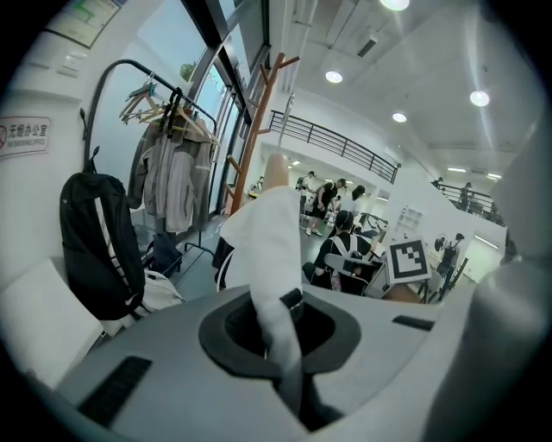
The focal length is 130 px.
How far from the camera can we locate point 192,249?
1533 mm

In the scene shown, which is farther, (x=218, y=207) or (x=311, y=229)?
(x=311, y=229)

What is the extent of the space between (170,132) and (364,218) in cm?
581.3

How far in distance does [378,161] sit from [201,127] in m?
6.575

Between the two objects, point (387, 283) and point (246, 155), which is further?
point (246, 155)

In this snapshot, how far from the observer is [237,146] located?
9.626ft

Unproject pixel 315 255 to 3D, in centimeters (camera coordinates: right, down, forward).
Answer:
(82.9, 75.7, 256.7)

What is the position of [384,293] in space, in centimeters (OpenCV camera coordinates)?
(16.1, 11.0, 14.3)

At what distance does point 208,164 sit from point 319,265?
131.0cm

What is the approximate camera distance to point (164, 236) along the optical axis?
107.4 cm

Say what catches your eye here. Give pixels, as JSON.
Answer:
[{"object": "cloth", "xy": [268, 228]}]

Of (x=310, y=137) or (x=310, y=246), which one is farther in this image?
(x=310, y=137)

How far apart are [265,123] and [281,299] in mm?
4962

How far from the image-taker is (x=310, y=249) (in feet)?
9.066

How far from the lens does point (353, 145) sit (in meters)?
4.444

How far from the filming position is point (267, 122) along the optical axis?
408.1cm

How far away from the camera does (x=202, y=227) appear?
0.953 metres

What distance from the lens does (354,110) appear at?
378.1 centimetres
